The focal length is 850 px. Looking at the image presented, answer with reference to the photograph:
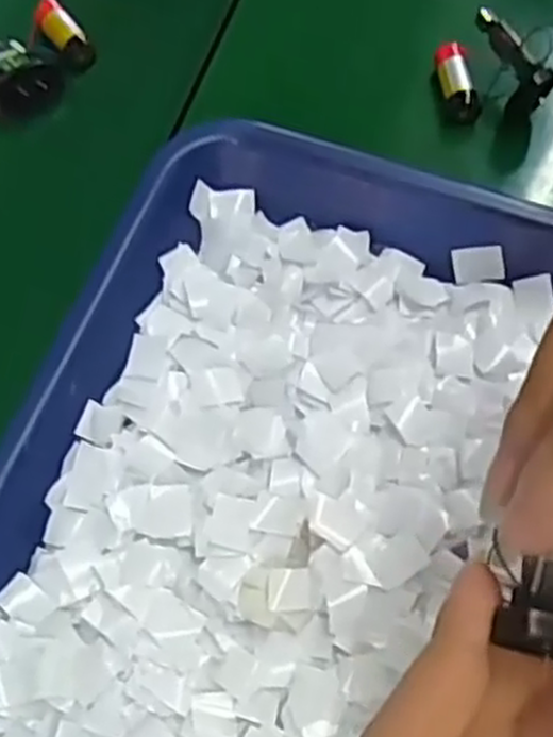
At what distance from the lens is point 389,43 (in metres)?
0.586

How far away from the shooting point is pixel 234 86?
64.4 centimetres

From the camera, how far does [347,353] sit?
1.140ft

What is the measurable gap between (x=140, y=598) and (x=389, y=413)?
117 mm

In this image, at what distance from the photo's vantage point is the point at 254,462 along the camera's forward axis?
0.327 meters

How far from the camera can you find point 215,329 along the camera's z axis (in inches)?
13.95

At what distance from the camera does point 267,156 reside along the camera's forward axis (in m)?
0.371

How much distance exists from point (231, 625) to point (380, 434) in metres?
0.091

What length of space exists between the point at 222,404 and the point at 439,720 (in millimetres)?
197

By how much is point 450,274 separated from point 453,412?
0.223 feet

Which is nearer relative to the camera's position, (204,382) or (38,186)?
(204,382)

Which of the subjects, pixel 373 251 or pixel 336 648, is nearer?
pixel 336 648

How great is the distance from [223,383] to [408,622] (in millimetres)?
117

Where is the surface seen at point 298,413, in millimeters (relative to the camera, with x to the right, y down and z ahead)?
(9, 18, 336)

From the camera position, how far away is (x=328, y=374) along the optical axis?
342 millimetres

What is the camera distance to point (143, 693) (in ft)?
0.955

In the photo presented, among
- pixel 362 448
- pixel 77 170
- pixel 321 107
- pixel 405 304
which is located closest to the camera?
pixel 362 448

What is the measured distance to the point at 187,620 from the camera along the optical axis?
0.995ft

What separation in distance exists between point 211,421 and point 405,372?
80 millimetres

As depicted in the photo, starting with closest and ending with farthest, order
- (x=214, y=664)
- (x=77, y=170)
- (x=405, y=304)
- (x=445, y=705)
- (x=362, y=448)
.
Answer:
(x=445, y=705)
(x=214, y=664)
(x=362, y=448)
(x=405, y=304)
(x=77, y=170)

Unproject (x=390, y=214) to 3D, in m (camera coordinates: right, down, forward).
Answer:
(0.049, -0.066, 0.366)

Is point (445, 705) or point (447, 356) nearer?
point (445, 705)

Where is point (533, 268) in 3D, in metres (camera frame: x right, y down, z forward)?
(0.107, -0.042, 0.358)
